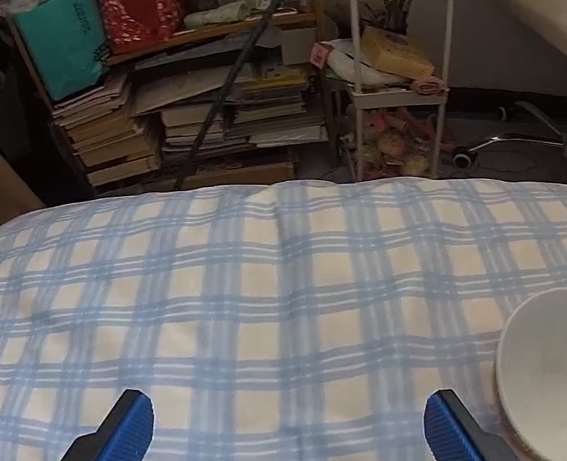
**Question:** How far is the white trolley at <401, 98> from where the picture was taken? Answer in a sentence.
**Answer:** The camera is separated from the white trolley at <401, 98> by 28.6 inches.

**Question:** how far between the cluttered shelf at <181, 84> and the spot at pixel <0, 411>
Answer in a sentence.
**Answer:** The cluttered shelf at <181, 84> and the spot at pixel <0, 411> are 32.9 inches apart.

**Question:** Is the spot at pixel <523, 331> nearer to the camera than the cluttered shelf at <181, 84>, or the other way round? Answer in a sentence.
**Answer:** From the camera's viewpoint, the closer of the cluttered shelf at <181, 84> and the spot at pixel <523, 331> is the spot at pixel <523, 331>.

**Question:** In the actual world, the spot at pixel <393, 397> is how far from the white trolley at <401, 98>? Answer in a sentence.
**Answer:** The estimated distance from the white trolley at <401, 98> to the spot at pixel <393, 397> is 25.6 inches.

**Question:** Of the spot at pixel <0, 411> and the spot at pixel <184, 105>, which is a longer way from the camera? Answer in a sentence.
**Answer:** Between the spot at pixel <0, 411> and the spot at pixel <184, 105>, the more distant from the lens is the spot at pixel <184, 105>.

**Question:** How much is the distance from the spot at pixel <184, 105> to the spot at pixel <410, 279>? Answer in a sentence.
**Answer:** The straight-line distance between the spot at pixel <184, 105> and the spot at pixel <410, 279> is 31.3 inches.

